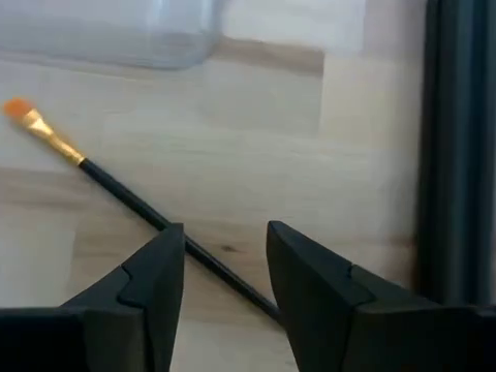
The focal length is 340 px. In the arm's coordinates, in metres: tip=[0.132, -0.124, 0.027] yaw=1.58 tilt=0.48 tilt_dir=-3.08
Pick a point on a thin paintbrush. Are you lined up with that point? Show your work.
Thin paintbrush: pixel (120, 196)
Where the gripper would land: (227, 237)
Offset right in the picture ≈ -0.049 m
Offset up in the picture ≈ 0.018 m
Picture right, in the arm's axes = (cos(yaw), sin(yaw)) = (cos(1.58), sin(1.58)) = (-0.009, 1.000)
Picture up, in the arm's axes = (-sin(yaw), cos(yaw)) = (-1.000, -0.009)
Move = offset right × picture right + offset up × picture up = -0.049 × (-0.009, 1.000) + 0.018 × (-1.000, -0.009) = (-0.018, -0.049) m
Goal = tip + move = (0.132, -0.124) + (-0.018, -0.049) = (0.114, -0.173) m
Length of the move = √((-0.018)² + (-0.049)²) = 0.052 m
Lined up (within 0.02 m)? 0.052 ≥ 0.02, so no
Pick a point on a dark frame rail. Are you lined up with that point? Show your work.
Dark frame rail: pixel (461, 155)
Where the gripper would land: (227, 237)
Offset right in the picture ≈ 0.100 m
Offset up in the picture ≈ 0.035 m
Picture right, in the arm's axes = (cos(yaw), sin(yaw)) = (cos(1.58), sin(1.58)) = (-0.009, 1.000)
Picture up, in the arm's axes = (-sin(yaw), cos(yaw)) = (-1.000, -0.009)
Move = offset right × picture right + offset up × picture up = 0.100 × (-0.009, 1.000) + 0.035 × (-1.000, -0.009) = (-0.036, 0.100) m
Goal = tip + move = (0.132, -0.124) + (-0.036, 0.100) = (0.096, -0.024) m
Length of the move = √((-0.036)² + 0.100²) = 0.106 m
Lined up (within 0.02 m)? 0.106 ≥ 0.02, so no
